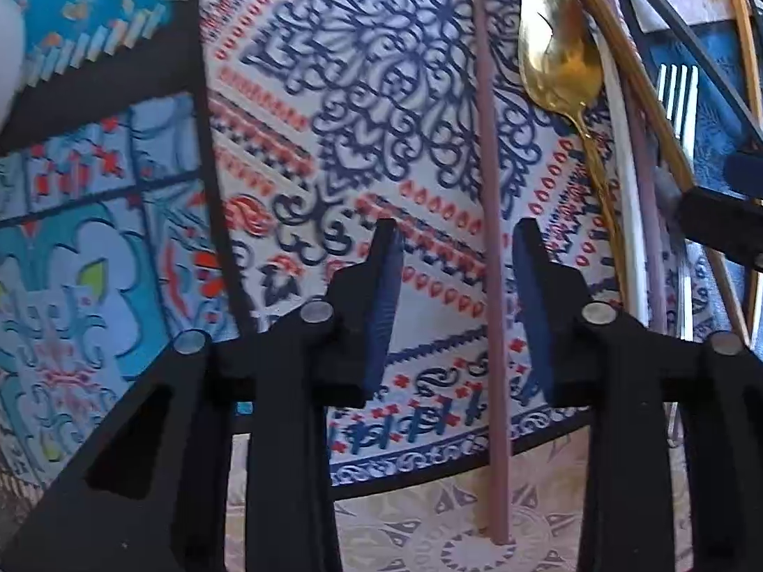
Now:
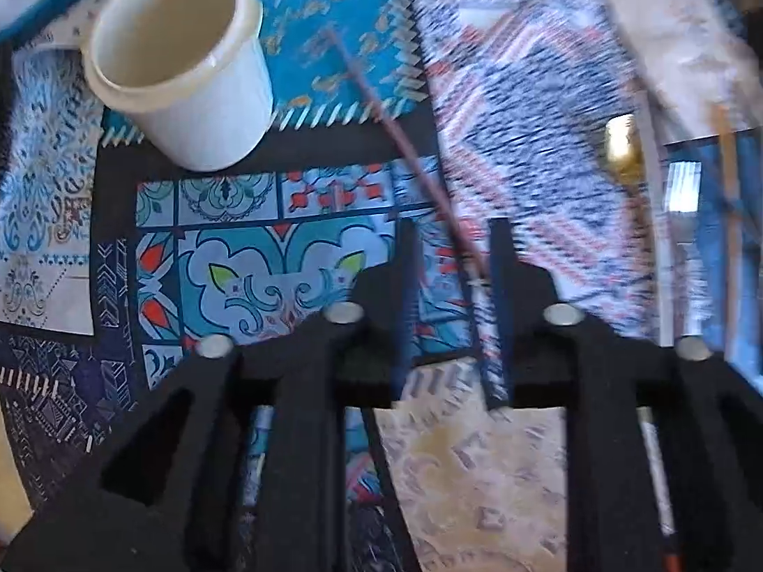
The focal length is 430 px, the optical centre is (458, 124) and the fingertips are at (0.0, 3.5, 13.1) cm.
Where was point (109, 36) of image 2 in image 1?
out of view
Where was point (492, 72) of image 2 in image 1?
out of view
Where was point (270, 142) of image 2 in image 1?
[22, 107]
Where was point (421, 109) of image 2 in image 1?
[184, 13]
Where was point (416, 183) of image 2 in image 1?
[165, 141]
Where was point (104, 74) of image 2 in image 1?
out of view
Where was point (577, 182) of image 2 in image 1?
[457, 113]
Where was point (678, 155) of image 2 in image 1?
[658, 55]
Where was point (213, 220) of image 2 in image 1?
out of view
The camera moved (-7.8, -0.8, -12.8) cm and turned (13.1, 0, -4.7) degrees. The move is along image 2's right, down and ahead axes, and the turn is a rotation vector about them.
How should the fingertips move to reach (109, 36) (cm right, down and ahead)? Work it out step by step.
In image 1: out of view, so can't triangulate
Depth ≈ 15.7 cm
Right of the camera ≈ -17.3 cm
Down from the camera ≈ -4.4 cm
Offset = (right, down, depth) − fingertips = (-17.3, -4.4, 15.7) − (0.0, 3.5, 13.1) = (-17.3, -7.9, 2.6) cm
Would closing now pinch that exact spot? no
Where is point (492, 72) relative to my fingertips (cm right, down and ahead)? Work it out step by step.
In image 1: out of view, so can't triangulate
Depth ≈ 29.3 cm
Right of the camera = (x − centre x) × depth ÷ focal length = (492 − 458) × 29.3 ÷ 430 = 2.3 cm
Down from the camera = (y − centre y) × depth ÷ focal length = (72 − 124) × 29.3 ÷ 430 = -3.5 cm
Offset = (right, down, depth) − fingertips = (2.3, -3.5, 29.3) − (0.0, 3.5, 13.1) = (2.3, -7.0, 16.2) cm
Would closing now pinch that exact spot? no
